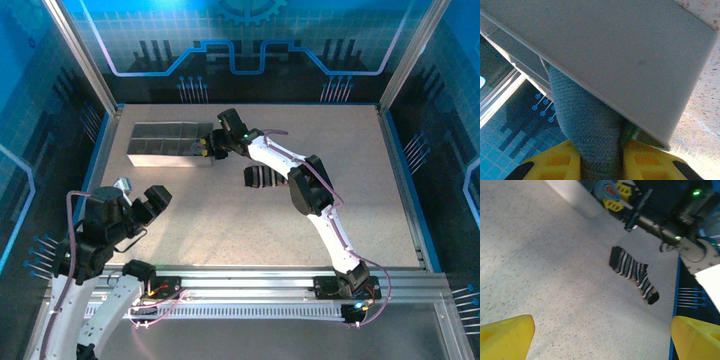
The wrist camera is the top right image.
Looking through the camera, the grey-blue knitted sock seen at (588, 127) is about 0.067 m away.
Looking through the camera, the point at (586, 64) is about 0.066 m away.
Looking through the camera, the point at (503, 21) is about 0.065 m away.
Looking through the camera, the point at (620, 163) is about 0.072 m away.
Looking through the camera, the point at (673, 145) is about 0.354 m away.
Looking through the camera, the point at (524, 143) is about 0.503 m away.
